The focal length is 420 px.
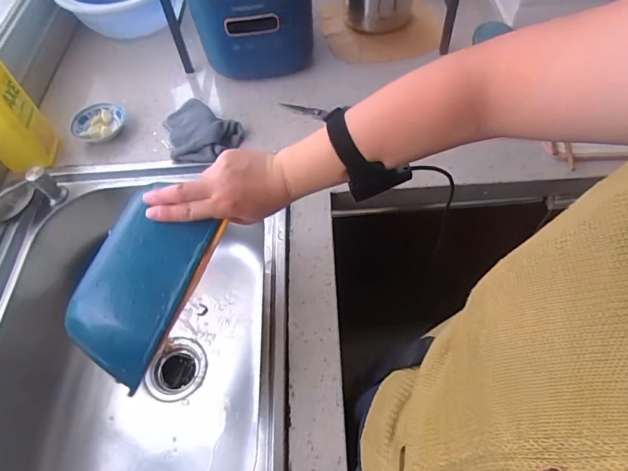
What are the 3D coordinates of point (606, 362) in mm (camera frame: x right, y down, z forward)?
(114, 50, 165)

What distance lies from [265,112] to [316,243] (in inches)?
11.95

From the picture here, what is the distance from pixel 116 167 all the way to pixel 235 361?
1.290 feet

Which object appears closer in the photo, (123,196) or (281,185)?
(281,185)

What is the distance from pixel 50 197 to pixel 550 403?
765 millimetres

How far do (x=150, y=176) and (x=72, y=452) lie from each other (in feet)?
1.48

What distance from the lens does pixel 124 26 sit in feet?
2.89

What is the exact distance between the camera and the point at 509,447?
0.18m

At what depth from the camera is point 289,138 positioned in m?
0.76

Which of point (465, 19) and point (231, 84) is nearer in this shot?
point (231, 84)

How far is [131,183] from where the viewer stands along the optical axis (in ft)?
2.36

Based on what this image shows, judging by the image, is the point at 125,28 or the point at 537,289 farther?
the point at 125,28

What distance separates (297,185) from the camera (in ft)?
1.40

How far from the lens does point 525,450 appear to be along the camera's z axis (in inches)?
6.95

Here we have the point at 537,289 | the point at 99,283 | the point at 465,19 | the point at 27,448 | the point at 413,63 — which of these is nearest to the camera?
the point at 537,289

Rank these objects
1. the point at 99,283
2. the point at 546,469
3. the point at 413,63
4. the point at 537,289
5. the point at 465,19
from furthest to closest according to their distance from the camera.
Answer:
the point at 465,19 > the point at 413,63 > the point at 99,283 > the point at 537,289 > the point at 546,469

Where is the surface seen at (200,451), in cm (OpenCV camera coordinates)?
(-17.9, 34.1, 67.0)

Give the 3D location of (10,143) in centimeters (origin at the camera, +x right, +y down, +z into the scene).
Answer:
(-48.7, -14.7, 68.3)

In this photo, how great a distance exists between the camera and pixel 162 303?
1.312ft

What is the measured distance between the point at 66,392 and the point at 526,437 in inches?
29.17

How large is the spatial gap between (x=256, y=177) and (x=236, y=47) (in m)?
0.44

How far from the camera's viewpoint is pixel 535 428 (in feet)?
0.58

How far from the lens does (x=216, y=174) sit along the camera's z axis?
16.64 inches
